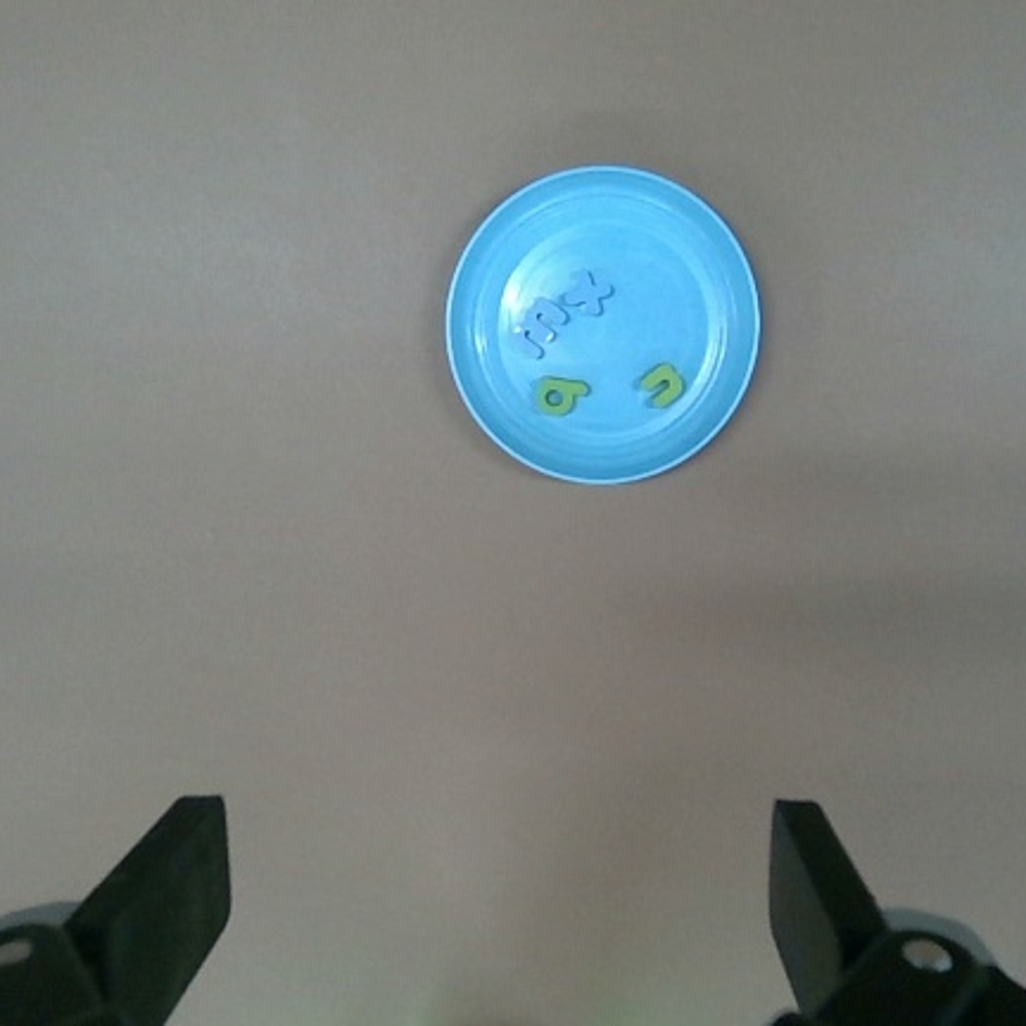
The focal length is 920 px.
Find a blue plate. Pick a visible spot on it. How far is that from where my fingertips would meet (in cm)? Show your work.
Where the fingertips would meet: pixel (498, 852), depth ~ 16.4 cm
Blue plate: pixel (704, 271), depth ~ 59.3 cm
Forward = object depth - fingertip depth = 59.3 - 16.4 = 42.9 cm
Right of the fingertips ~ 10.6 cm
Down from the fingertips ~ -21.2 cm
Total distance = sqrt(forward**2 + right**2 + down**2) = sqrt(42.9**2 + 10.6**2 + (-21.2)**2) = 49.0 cm
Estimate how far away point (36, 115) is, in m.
0.595
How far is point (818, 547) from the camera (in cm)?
63.3
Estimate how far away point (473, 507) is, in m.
0.633
